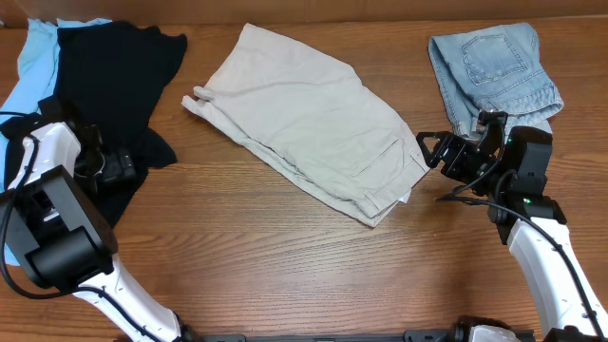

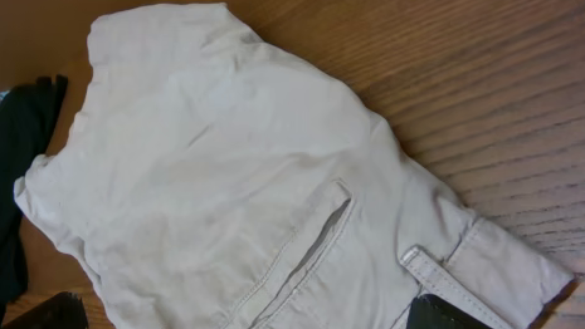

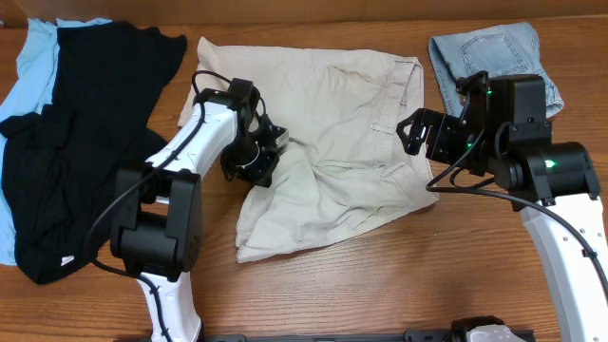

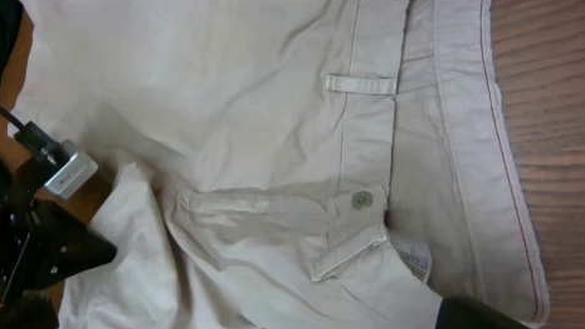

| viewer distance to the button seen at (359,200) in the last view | 33.9 centimetres |
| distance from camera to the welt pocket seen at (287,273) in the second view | 24.8 centimetres |
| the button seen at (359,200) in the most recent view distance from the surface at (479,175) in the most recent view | 8.9 centimetres |
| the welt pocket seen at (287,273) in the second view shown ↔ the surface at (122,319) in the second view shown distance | 14.7 centimetres |
